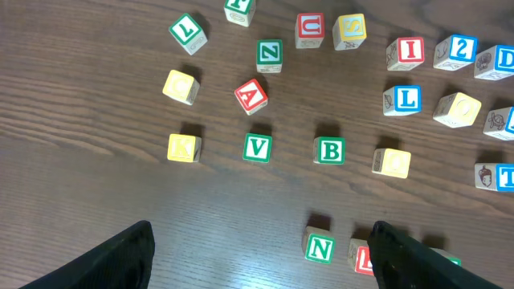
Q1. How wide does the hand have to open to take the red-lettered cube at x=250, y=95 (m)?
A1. 0.030 m.

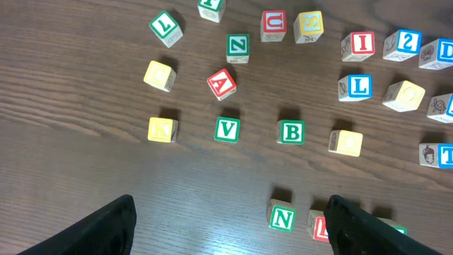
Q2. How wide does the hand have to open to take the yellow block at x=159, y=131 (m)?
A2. 0.031 m.

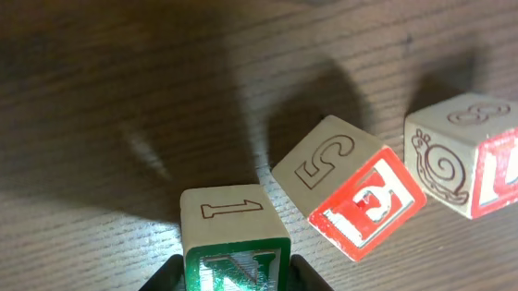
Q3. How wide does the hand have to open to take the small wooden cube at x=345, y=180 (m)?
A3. 0.029 m.

